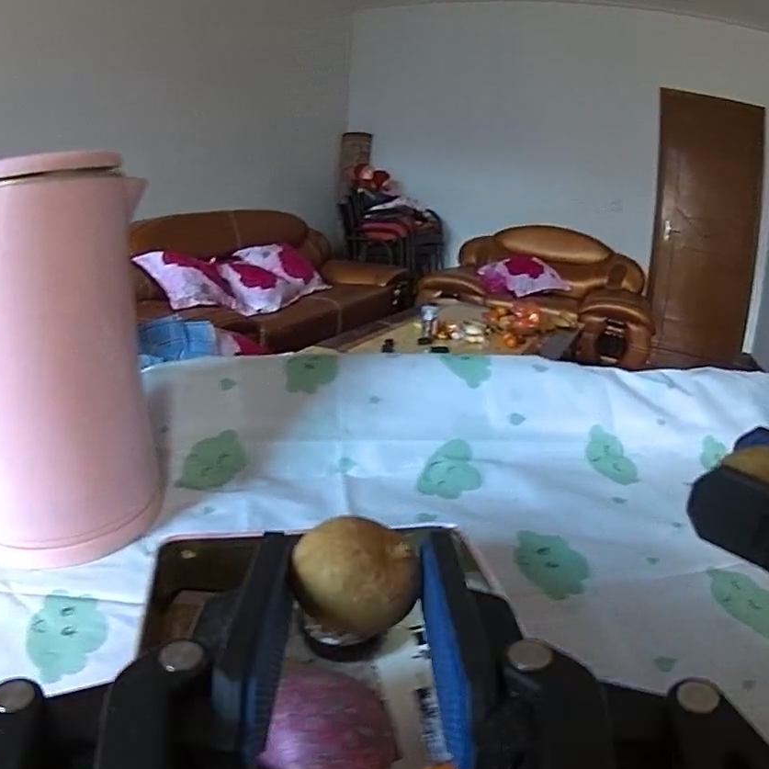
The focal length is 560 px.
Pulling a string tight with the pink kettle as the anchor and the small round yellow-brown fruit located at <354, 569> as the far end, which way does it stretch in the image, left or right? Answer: Right
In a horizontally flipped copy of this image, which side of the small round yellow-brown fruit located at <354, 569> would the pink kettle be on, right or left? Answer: Right
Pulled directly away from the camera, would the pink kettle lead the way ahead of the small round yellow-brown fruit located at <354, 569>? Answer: Yes
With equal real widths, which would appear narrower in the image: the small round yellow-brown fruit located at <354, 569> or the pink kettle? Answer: The pink kettle
